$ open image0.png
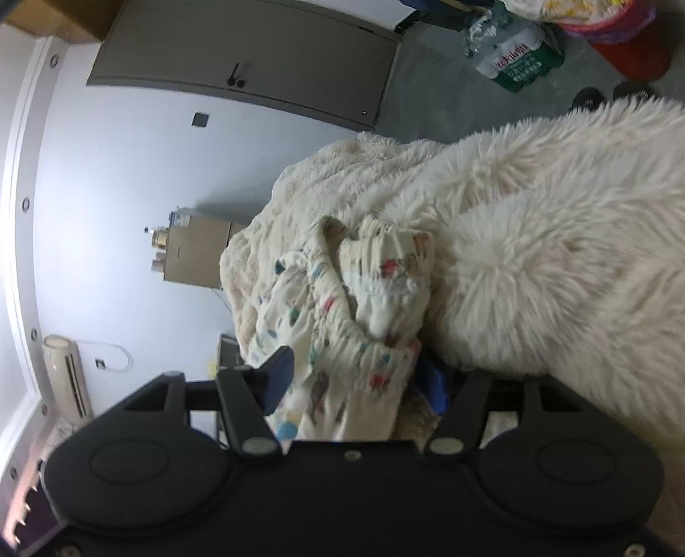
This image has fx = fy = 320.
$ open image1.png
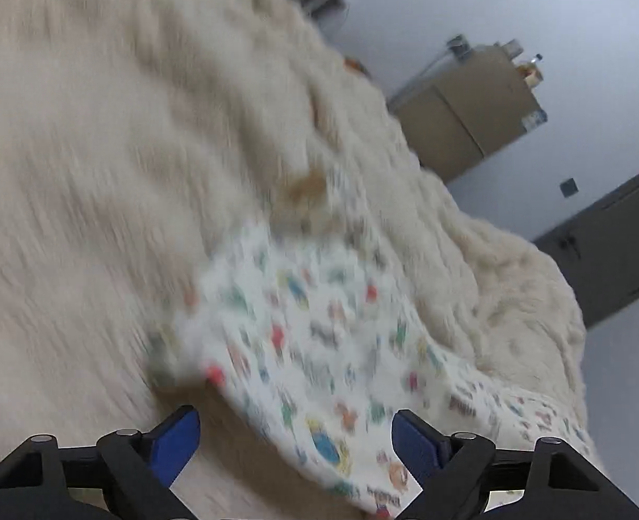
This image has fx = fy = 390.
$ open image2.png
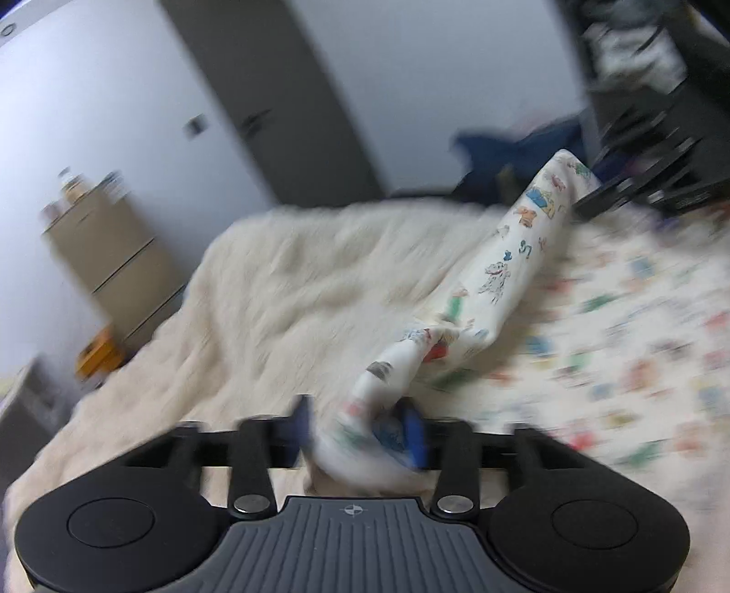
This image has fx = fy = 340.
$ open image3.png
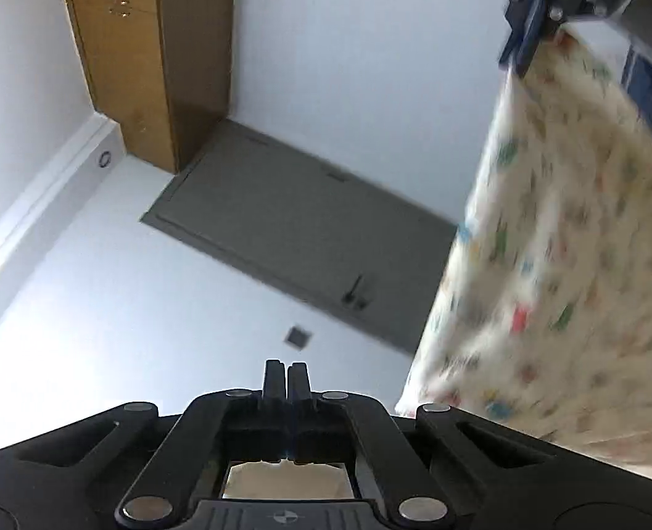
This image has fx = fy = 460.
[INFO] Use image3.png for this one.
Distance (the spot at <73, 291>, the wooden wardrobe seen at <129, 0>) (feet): 4.6
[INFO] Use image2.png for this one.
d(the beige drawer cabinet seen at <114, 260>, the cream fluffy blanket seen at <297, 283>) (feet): 3.8
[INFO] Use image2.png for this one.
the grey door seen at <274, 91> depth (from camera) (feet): 5.8
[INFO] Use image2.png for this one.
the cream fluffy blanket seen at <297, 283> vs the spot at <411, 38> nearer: cream fluffy blanket seen at <297, 283>
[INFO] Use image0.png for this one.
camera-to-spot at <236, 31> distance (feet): 4.9
